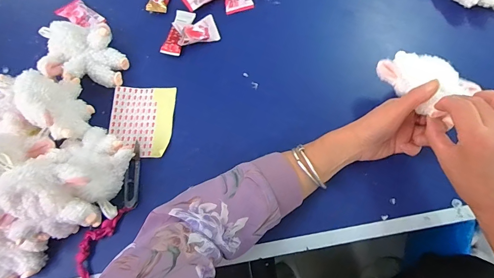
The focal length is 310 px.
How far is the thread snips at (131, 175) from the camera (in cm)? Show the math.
Edge pixels: (135, 141), (132, 208)
Real span ≈ 10.2 cm
Span in the image = √((135 − 132)² + (208 − 141)²) = 67 px
Distance from the camera = focal length × real span ÷ span in the image = 310 × 10.2 ÷ 67 = 47.2 cm
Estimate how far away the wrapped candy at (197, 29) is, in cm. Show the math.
Edge pixels: (178, 42), (219, 33)
Real span ≈ 7.5 cm
Span in the image = √((219 − 178)² + (42 − 33)²) = 42 px
Distance from the camera = focal length × real span ÷ span in the image = 310 × 7.5 ÷ 42 = 55.4 cm
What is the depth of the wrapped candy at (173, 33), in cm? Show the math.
Edge pixels: (186, 11), (168, 55)
Real span ≈ 8.4 cm
Span in the image = √((186 − 168)² + (55 − 11)²) = 48 px
Distance from the camera = focal length × real span ÷ span in the image = 310 × 8.4 ÷ 48 = 54.2 cm
